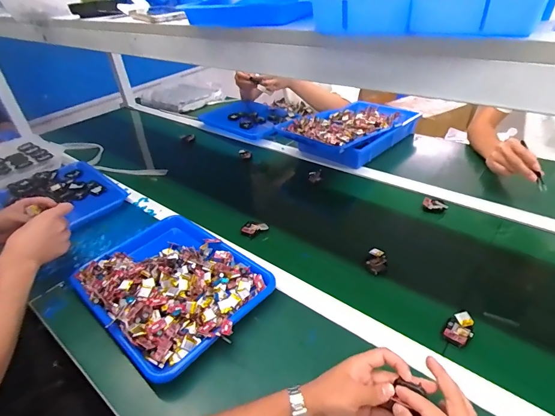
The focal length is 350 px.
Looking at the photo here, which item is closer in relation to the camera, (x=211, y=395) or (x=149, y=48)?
(x=211, y=395)

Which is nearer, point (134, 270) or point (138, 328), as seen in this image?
point (138, 328)

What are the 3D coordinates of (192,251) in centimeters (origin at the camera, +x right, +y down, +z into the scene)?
(-16.6, 8.5, 68.1)

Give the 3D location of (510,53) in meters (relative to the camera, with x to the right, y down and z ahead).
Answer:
(0.188, -0.125, 0.281)

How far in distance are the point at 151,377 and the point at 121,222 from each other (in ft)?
1.456

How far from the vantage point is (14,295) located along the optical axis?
22.02 inches

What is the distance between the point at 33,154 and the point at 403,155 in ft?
3.646

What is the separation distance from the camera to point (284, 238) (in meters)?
0.759

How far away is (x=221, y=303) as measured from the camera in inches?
22.71

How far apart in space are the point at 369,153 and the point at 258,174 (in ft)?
1.670

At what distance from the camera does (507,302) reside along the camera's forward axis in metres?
1.106

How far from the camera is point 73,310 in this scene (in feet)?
2.178

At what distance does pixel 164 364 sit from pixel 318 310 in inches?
9.78

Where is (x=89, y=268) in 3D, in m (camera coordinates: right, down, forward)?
(-0.351, 0.113, 0.654)

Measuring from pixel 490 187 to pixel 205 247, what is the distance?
2.341 feet

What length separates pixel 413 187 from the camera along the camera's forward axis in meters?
0.852

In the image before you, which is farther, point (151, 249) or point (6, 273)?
point (151, 249)

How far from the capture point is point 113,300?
596 mm

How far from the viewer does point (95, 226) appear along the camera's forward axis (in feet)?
2.666

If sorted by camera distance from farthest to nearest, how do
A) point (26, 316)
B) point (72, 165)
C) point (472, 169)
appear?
1. point (72, 165)
2. point (472, 169)
3. point (26, 316)

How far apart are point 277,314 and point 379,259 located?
0.216m

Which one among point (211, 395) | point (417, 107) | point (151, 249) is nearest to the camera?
point (211, 395)

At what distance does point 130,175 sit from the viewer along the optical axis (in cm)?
102.5
